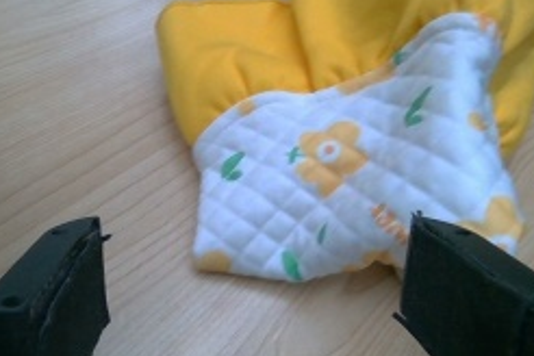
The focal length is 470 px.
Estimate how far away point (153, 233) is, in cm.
20.3
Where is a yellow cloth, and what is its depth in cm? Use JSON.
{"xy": [246, 46], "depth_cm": 21.8}
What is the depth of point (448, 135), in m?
0.149
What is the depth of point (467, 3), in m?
0.163
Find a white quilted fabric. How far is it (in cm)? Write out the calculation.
Position in the image: (326, 161)
Edges: (202, 171), (495, 130)
Apparent span = sqrt((495 - 202)^2 + (171 - 130)^2) = 296 px
Real span: about 10.9 cm
Depth = focal length * real span / apparent span = 470 * 10.9 / 296 = 17.3 cm
